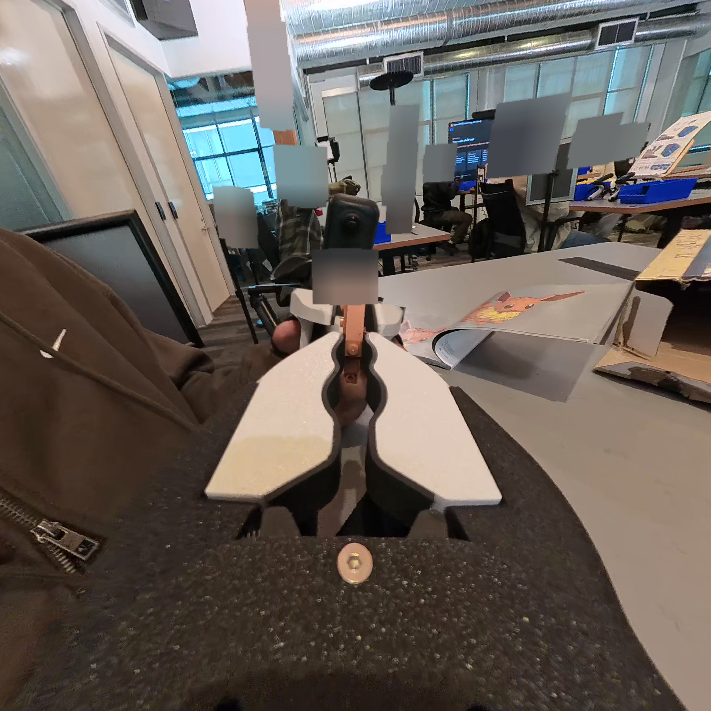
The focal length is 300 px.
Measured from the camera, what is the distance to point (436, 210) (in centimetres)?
375.0

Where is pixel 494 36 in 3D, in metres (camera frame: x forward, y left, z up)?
(4.178, -1.942, 4.474)

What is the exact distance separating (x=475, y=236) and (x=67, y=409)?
3740 millimetres

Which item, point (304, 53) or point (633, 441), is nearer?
point (633, 441)

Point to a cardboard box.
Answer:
(661, 327)

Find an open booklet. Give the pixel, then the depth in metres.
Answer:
(519, 319), 0.288 metres

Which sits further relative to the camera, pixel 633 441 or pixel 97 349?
pixel 97 349

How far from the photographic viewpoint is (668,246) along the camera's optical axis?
15.47 inches

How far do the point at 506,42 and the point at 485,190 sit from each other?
4483 mm

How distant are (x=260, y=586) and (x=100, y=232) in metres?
0.762

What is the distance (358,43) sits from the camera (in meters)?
3.896

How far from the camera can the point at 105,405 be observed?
9.12 inches

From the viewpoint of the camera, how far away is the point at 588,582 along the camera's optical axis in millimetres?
52

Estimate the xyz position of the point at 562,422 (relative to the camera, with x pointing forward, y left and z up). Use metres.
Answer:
(0.255, -0.177, -0.057)

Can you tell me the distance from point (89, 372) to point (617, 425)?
425 mm

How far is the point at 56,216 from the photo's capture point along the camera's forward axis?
1.795 meters

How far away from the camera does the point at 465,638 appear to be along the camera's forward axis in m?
0.042

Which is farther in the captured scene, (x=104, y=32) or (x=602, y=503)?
(x=104, y=32)

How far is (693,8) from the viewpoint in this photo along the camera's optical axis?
4.386 m
